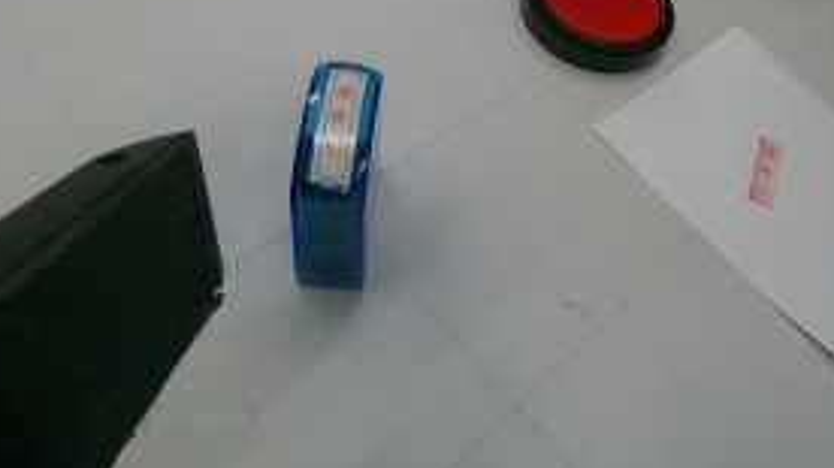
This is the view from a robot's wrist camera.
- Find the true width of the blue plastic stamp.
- approx. 0.7 inches
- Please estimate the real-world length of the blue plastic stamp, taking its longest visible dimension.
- approx. 2.7 inches
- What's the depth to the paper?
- approx. 10.9 inches
